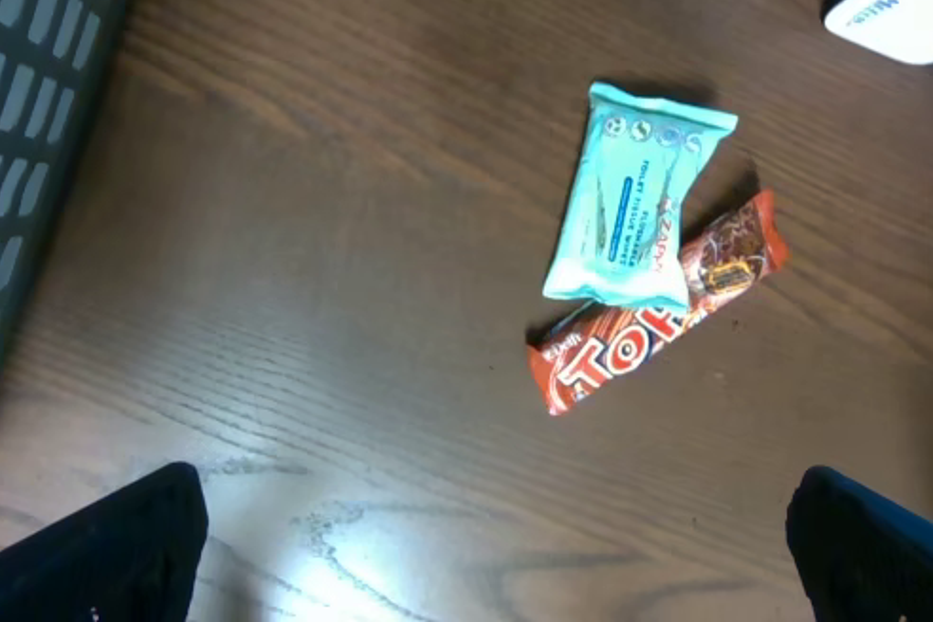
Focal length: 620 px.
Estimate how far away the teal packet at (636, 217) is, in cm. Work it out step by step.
Physical span ≈ 12.2 cm
Opposite edges: (616, 305), (665, 98)
Span in pixels = √((665 - 616)² + (305 - 98)²) = 213 px
Distance from the camera = focal length · physical span / span in pixels = 620 · 12.2 / 213 = 35.5 cm
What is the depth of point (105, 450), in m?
0.341
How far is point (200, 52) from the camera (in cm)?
33.6
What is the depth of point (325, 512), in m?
0.365
